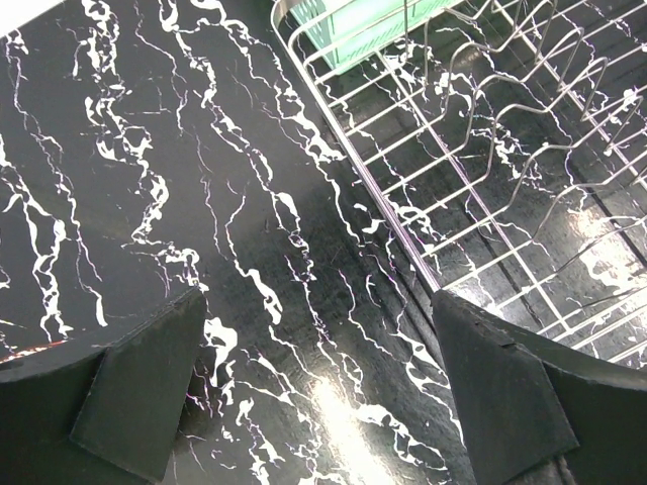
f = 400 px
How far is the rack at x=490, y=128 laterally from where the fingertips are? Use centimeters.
Right by 14.5 cm

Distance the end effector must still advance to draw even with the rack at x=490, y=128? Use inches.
8.6 in

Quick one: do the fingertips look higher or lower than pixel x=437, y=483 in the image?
Higher

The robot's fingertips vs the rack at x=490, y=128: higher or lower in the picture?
Lower

